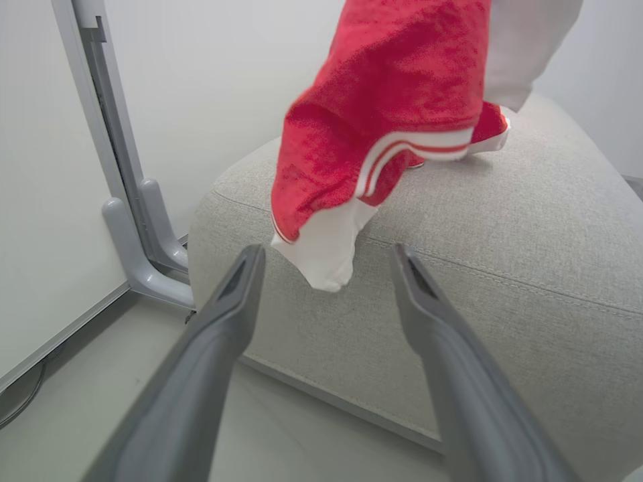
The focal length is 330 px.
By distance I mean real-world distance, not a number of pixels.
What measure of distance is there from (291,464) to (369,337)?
0.850 ft

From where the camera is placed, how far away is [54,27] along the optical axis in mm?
401

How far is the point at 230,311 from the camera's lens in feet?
0.26

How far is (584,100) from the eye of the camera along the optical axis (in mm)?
1049

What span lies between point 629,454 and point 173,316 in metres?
0.68

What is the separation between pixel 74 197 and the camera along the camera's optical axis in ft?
1.60

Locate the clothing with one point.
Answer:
(379,114)

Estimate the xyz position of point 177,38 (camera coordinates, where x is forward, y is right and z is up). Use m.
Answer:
(0.575, -0.257, 0.361)

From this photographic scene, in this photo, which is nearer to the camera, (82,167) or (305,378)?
(305,378)

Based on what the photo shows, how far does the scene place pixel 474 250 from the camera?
28.0cm

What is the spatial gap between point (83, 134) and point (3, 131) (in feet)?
0.32

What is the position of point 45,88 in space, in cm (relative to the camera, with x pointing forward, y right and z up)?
(41.4, -35.3, 19.5)

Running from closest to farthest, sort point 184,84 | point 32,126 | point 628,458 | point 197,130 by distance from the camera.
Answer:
1. point 628,458
2. point 32,126
3. point 184,84
4. point 197,130

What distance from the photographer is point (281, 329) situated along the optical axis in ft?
1.24

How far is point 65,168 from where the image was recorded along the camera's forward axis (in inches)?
18.31

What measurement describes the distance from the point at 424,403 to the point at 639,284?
0.718ft

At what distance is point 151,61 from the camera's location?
1.784ft

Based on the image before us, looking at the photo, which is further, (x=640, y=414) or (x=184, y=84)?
(x=184, y=84)
